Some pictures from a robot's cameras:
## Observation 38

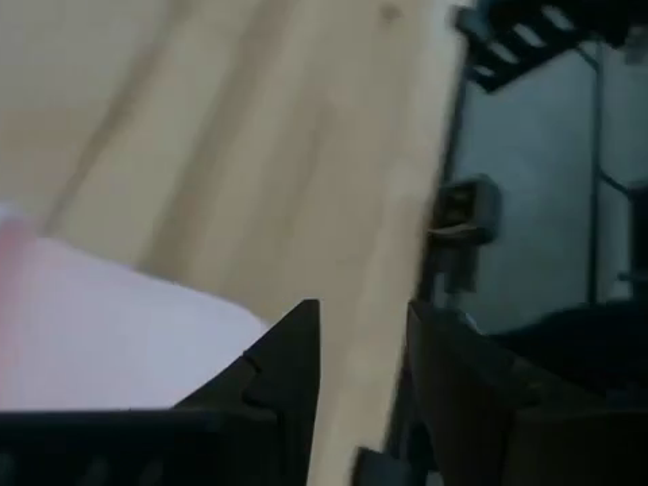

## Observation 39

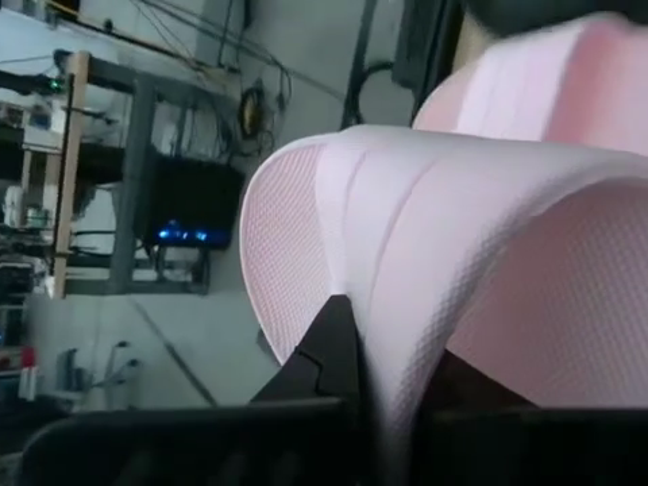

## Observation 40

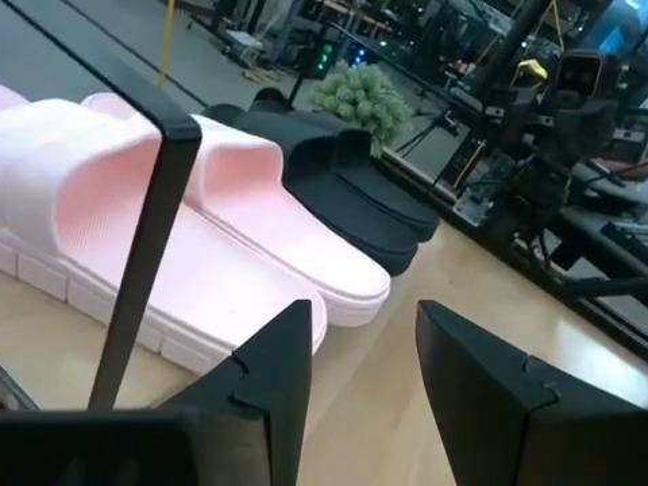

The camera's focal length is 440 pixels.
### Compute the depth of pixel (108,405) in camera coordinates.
about 14.4 cm

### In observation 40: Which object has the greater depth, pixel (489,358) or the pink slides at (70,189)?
the pink slides at (70,189)

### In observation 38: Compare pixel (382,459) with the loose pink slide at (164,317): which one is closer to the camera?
the loose pink slide at (164,317)

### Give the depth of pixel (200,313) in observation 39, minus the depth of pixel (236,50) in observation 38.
242.7 cm

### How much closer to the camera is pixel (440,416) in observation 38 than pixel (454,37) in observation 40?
412.2 cm

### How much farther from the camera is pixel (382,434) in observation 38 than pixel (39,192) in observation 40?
10.4 cm

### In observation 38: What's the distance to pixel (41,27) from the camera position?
about 22.8 cm

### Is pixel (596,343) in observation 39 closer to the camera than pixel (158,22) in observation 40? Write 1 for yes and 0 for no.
1

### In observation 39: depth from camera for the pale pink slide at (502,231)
about 6.6 cm

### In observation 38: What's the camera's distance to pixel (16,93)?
about 21.6 cm

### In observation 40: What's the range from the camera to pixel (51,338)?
about 18.5 cm

